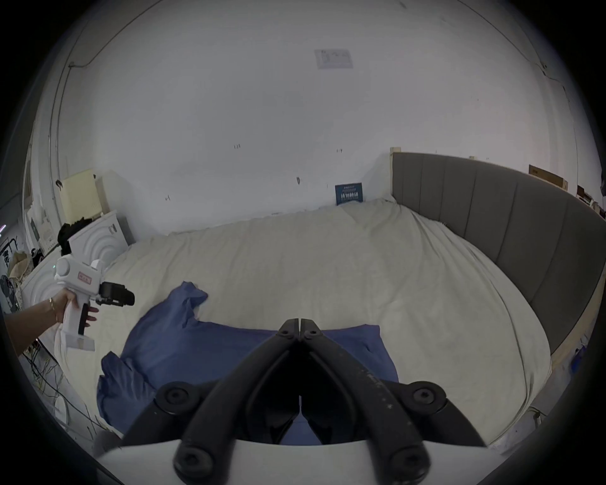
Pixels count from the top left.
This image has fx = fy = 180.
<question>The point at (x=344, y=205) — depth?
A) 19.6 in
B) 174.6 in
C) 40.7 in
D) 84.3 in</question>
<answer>C)</answer>
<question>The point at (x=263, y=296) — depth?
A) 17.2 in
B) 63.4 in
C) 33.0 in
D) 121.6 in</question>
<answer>A)</answer>
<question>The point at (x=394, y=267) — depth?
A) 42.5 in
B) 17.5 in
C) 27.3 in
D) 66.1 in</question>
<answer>B)</answer>
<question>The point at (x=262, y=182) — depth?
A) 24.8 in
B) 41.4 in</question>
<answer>B)</answer>
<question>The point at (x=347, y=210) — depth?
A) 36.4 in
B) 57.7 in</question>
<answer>A)</answer>
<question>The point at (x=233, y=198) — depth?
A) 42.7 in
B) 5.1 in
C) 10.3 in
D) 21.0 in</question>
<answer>A)</answer>
